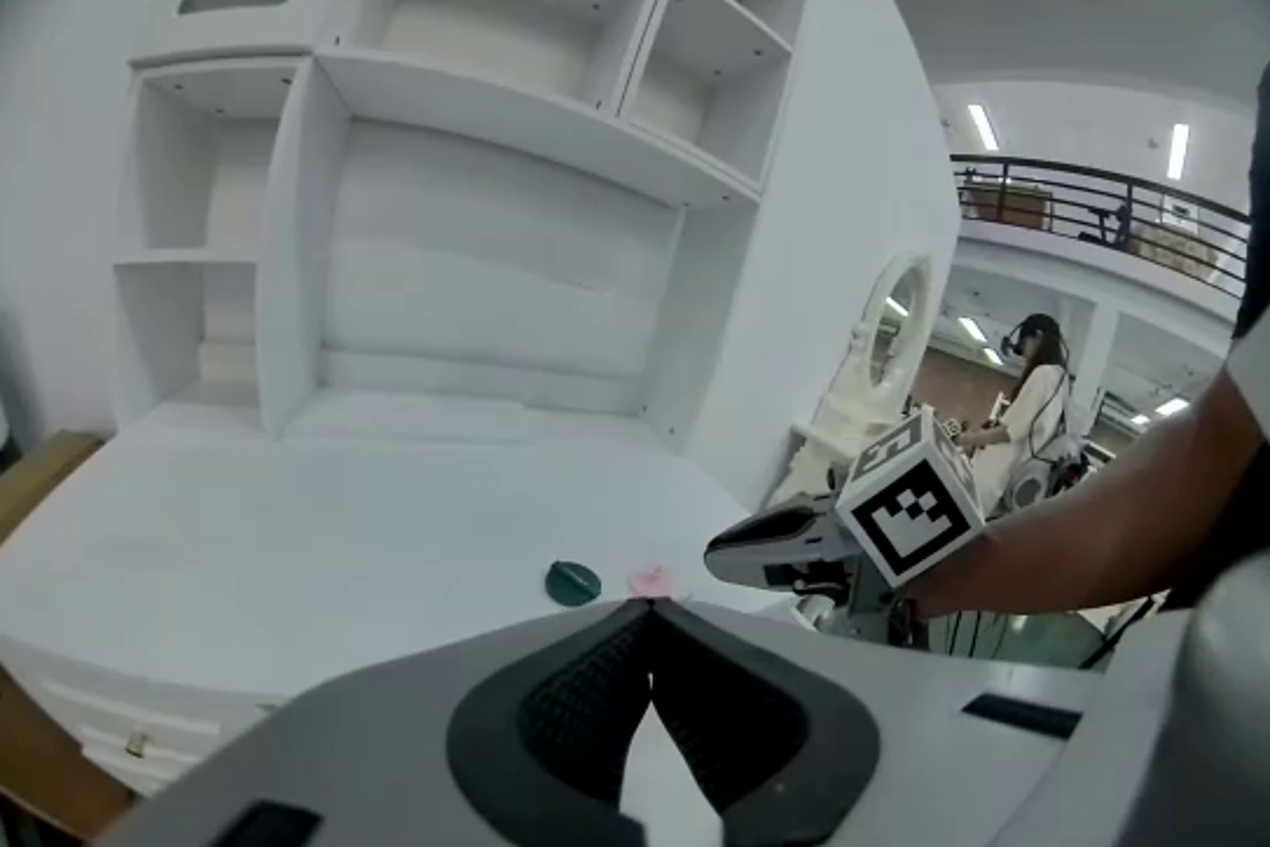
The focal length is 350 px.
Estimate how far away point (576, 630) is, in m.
0.079
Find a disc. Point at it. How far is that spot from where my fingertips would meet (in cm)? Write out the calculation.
Where the fingertips would meet: at (668, 588), depth ≈ 11.0 cm
Disc: at (574, 583), depth ≈ 31.8 cm
Ahead = object depth − fingertip depth = 31.8 − 11.0 = 20.8 cm
Right of the fingertips ≈ -7.5 cm
Down from the fingertips ≈ 9.8 cm
Straight-line distance = √(ahead² + right² + down²) = √(20.8² + (-7.5)² + 9.8²) = 24.2 cm
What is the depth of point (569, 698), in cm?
6.1
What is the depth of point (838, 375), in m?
1.311
